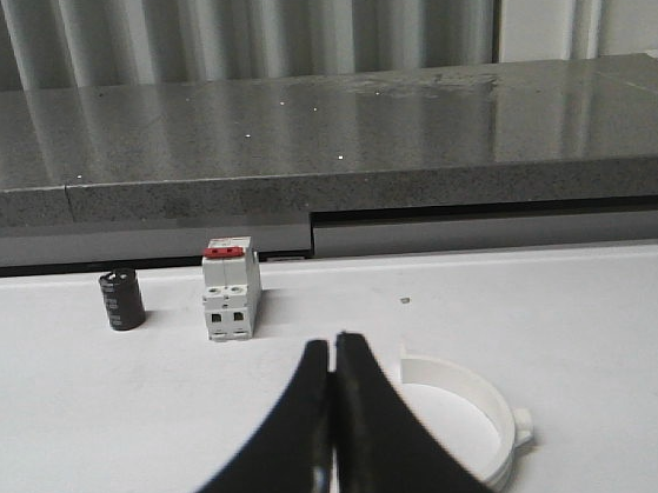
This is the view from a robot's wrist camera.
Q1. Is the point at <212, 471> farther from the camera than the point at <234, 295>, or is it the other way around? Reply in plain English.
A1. The point at <234, 295>, I'd say.

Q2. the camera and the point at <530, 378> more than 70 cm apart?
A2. No

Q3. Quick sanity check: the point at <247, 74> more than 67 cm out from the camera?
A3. Yes

